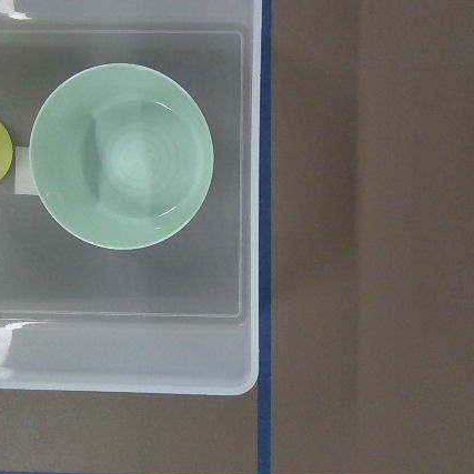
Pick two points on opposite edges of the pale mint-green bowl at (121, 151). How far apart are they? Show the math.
Actual span ≈ 12.1 cm
Edge pixels: (121, 63), (121, 249)
Span in the image = 249 - 63 = 186 px
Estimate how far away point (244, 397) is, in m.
0.396
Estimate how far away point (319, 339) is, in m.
0.392
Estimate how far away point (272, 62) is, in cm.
37.5
